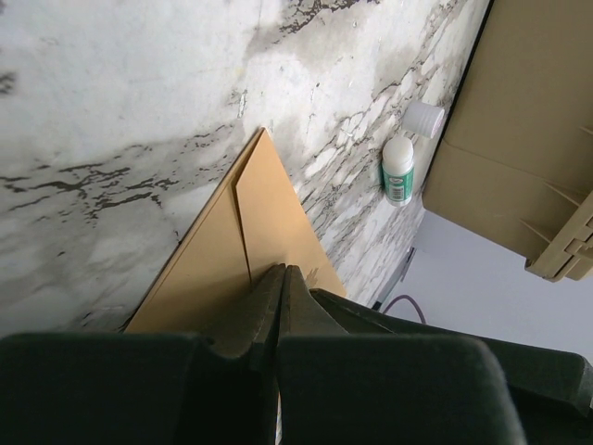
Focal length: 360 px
Which one is closer to the lens, the spot at column 443, row 375 or the spot at column 250, row 431, in this image? The spot at column 443, row 375 is closest.
From this vantage point, how far off is the spot at column 488, row 259? A rough figure will do. It's about 721mm away.
The spot at column 315, row 93 is how far from the camera? A rough figure will do. Its depth is about 117mm.
